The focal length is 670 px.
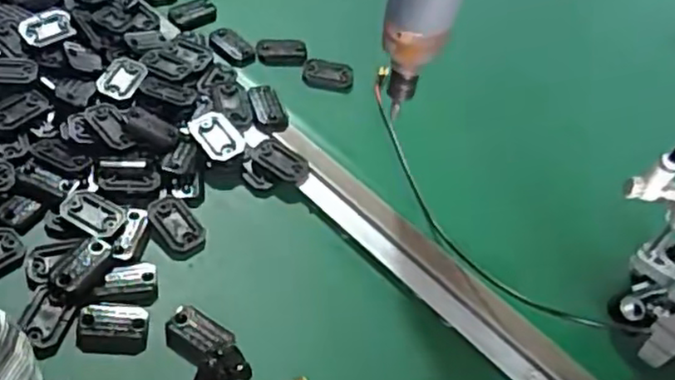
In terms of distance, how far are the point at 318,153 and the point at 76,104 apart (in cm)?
17.9

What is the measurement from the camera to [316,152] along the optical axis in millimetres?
495

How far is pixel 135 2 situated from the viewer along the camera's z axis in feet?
1.817

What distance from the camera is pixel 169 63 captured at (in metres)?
0.510

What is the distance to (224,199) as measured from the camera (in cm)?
46.5

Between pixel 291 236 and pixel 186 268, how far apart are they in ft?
0.250

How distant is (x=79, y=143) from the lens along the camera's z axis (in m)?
0.447

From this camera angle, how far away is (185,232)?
1.420 feet

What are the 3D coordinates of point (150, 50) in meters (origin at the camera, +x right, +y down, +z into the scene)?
(-0.147, -0.111, 0.515)

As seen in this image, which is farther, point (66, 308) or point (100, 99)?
point (100, 99)

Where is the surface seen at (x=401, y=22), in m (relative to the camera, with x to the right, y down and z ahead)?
(0.035, -0.095, 0.396)

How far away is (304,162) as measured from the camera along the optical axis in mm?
488

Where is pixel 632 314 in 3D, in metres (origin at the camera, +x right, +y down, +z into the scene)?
(0.169, 0.073, 0.418)

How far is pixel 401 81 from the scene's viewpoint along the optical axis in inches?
17.18

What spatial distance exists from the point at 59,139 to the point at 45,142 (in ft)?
0.033

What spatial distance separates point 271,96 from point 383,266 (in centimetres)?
16.1

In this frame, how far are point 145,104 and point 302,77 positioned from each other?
5.44 inches

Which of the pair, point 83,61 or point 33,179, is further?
point 83,61

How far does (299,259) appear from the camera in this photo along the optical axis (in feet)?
1.462

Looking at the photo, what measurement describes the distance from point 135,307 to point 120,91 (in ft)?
0.564

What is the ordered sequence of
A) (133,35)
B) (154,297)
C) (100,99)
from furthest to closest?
(133,35) > (100,99) > (154,297)

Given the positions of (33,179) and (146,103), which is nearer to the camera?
(33,179)

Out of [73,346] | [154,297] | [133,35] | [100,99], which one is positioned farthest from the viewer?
[133,35]
